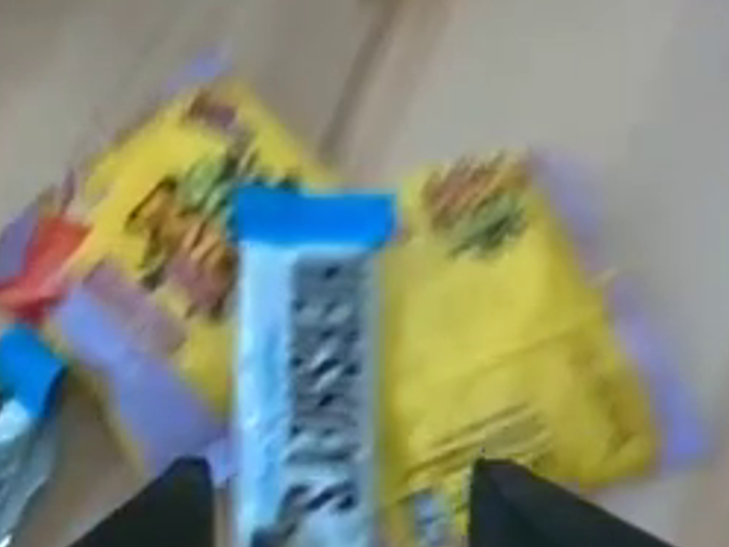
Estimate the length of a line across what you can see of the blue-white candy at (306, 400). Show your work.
Physical size ≈ 2.8 cm
Endpoints: (236, 400), (377, 402)
Size in the image = √((377 - 236)² + (402 - 400)²) = 141 px
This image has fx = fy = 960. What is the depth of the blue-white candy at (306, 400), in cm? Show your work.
Distance = focal length × physical size / size in the image = 960 × 2.8 / 141 = 19.1 cm
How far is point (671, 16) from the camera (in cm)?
22.5
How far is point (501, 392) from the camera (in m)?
0.190
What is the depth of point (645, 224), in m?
0.215
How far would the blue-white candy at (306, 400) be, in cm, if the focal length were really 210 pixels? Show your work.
Distance = focal length × physical size / size in the image = 210 × 2.8 / 141 = 4.2 cm
